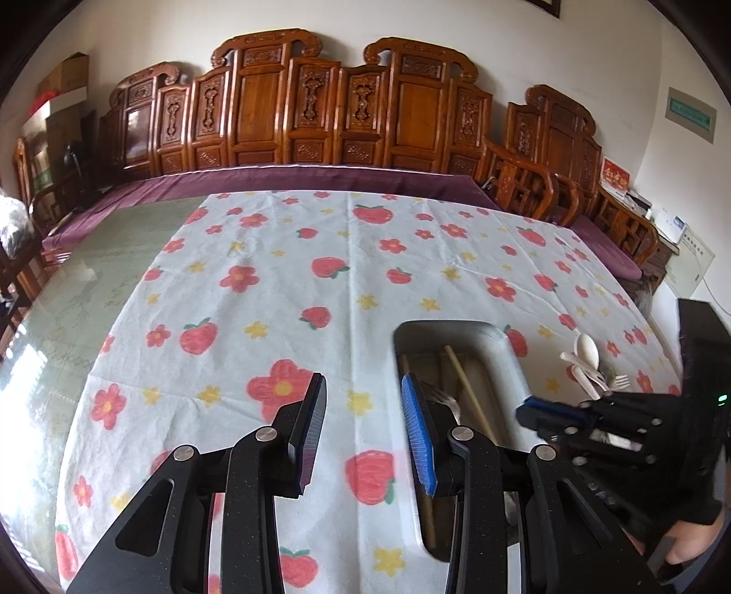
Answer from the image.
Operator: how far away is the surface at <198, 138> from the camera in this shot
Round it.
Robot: 37 inches.
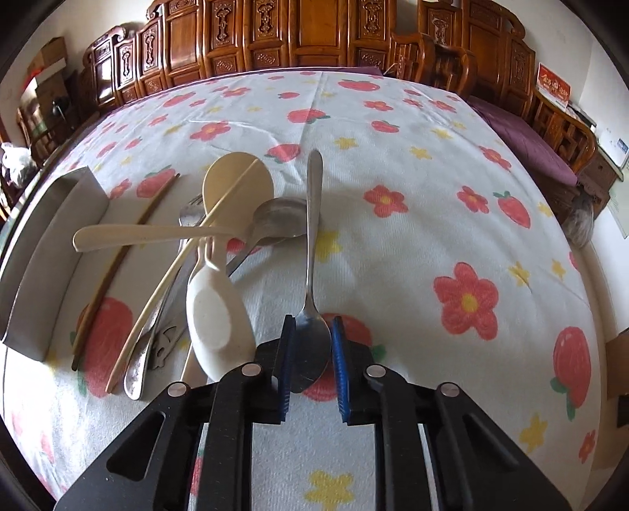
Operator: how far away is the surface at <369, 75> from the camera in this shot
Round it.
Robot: 16 inches.
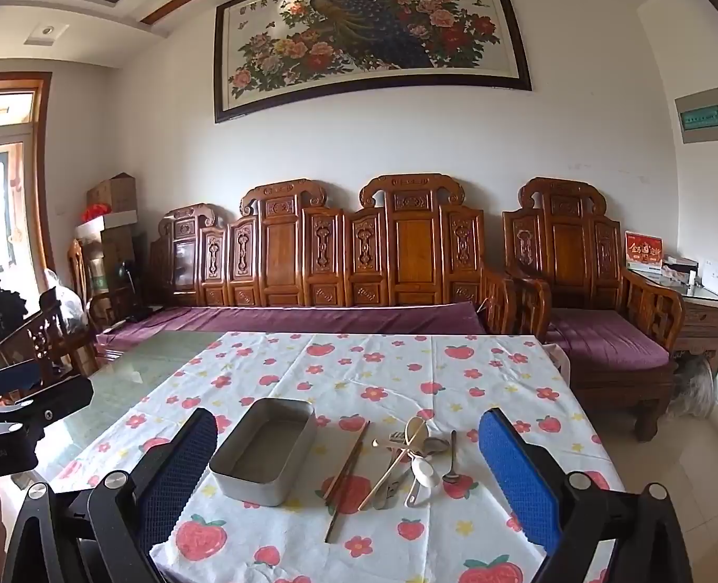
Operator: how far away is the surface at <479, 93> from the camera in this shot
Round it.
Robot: 53 inches.
